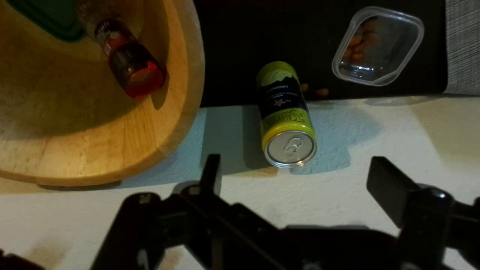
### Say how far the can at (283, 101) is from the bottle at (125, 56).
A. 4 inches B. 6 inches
B

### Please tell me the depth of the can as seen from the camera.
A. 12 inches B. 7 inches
A

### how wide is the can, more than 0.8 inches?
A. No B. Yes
B

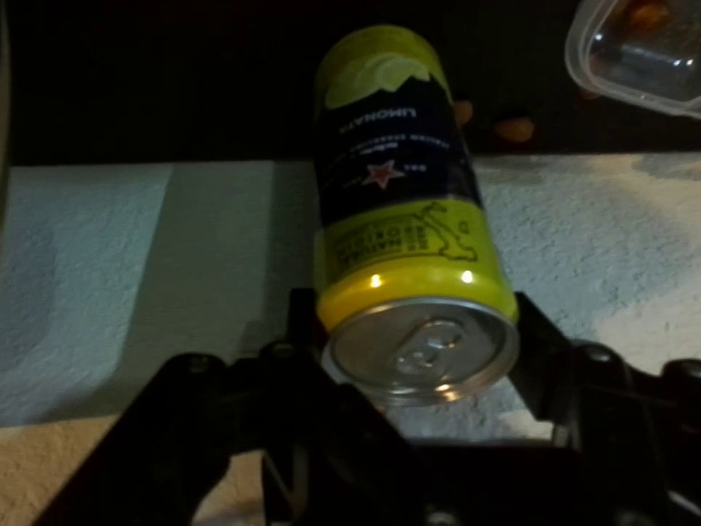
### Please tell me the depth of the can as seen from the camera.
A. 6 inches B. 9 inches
A

